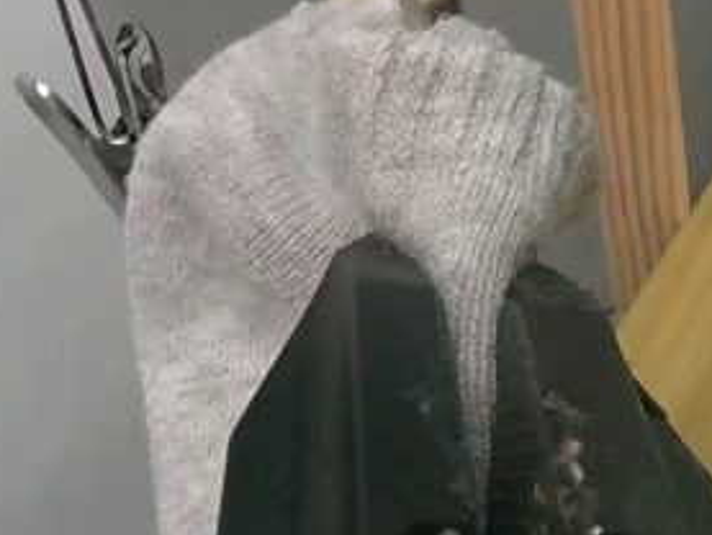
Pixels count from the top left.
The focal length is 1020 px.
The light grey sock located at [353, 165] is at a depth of 9cm.
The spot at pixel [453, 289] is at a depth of 8cm.
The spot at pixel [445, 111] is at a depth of 9cm.
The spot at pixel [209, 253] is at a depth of 11cm.
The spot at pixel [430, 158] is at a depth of 9cm.
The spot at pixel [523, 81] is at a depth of 9cm.
